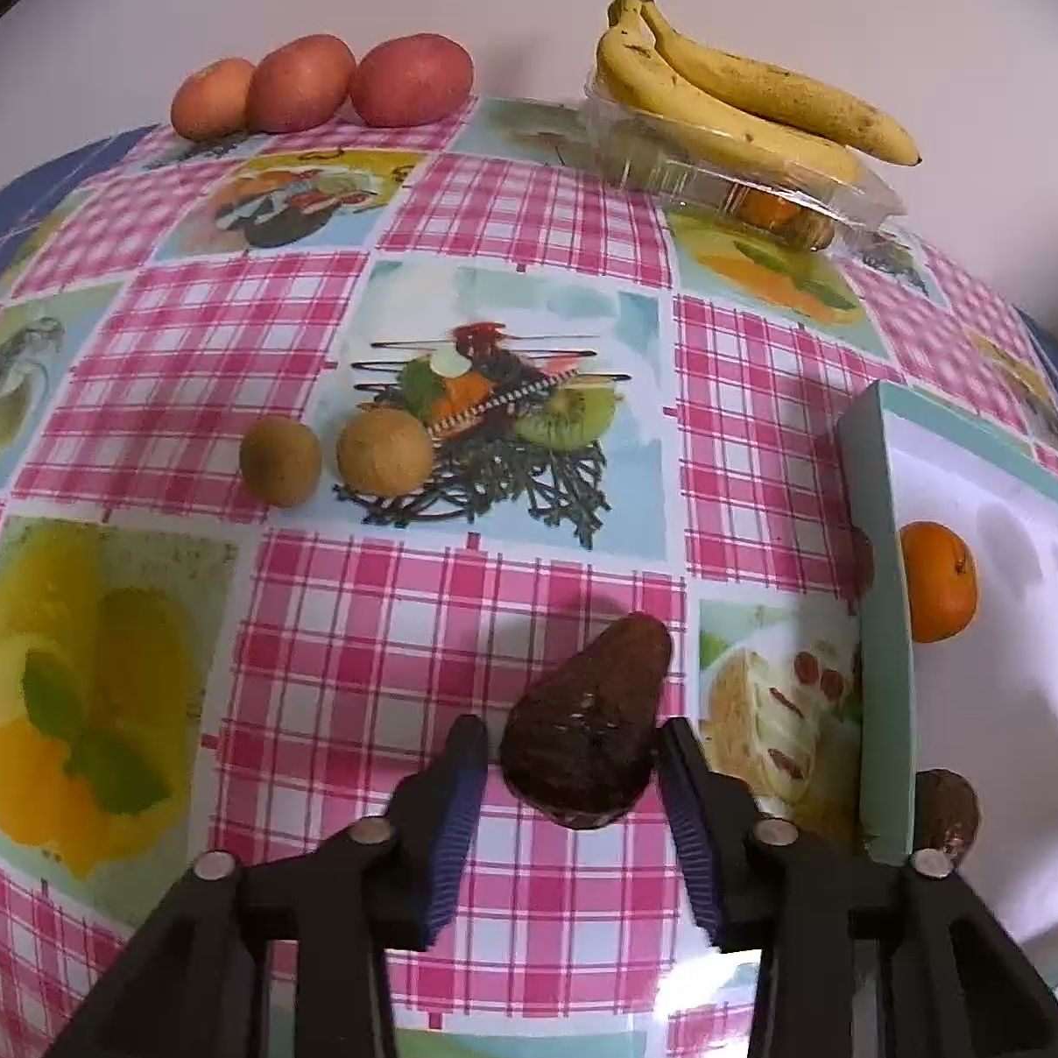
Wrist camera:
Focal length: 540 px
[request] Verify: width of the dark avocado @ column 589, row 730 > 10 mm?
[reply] Yep
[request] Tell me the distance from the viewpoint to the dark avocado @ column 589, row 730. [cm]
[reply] 10
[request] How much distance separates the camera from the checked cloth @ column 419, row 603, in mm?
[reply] 137
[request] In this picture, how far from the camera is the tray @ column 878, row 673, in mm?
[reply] 140
